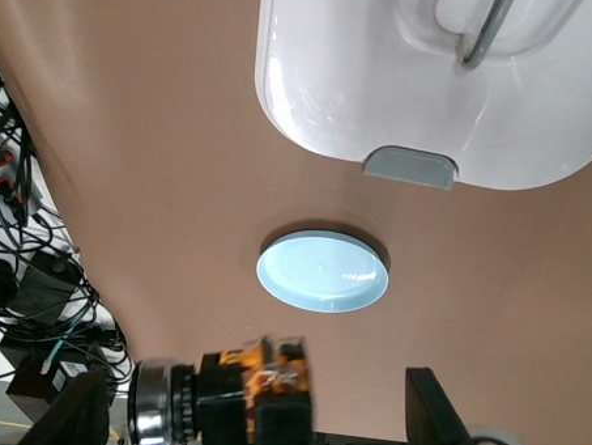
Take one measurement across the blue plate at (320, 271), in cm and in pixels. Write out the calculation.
Real span ~ 18.0 cm
Edge pixels: (258, 271), (386, 271)
Span in the image = 386 - 258 = 128 px
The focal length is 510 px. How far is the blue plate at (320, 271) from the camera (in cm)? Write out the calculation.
Distance from the camera = focal length * real span / span in the image = 510 * 18.0 / 128 = 71.7 cm
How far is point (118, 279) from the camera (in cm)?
81.9
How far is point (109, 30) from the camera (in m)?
0.487
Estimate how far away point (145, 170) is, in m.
0.624
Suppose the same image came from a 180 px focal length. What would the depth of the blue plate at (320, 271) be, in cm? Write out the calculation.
Distance from the camera = focal length * real span / span in the image = 180 * 18.0 / 128 = 25.3 cm
